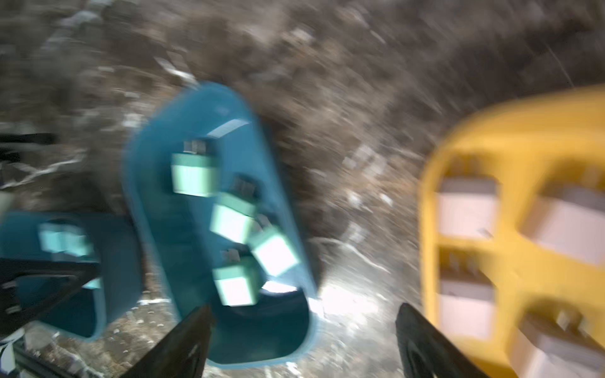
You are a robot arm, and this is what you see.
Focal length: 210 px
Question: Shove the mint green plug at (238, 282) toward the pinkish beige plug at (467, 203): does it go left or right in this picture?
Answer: Right.

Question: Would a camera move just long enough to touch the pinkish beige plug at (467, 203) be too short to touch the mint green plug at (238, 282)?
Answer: Yes.

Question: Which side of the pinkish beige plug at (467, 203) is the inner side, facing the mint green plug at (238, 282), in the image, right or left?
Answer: Left.

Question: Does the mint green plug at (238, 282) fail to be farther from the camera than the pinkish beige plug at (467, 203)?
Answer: No.

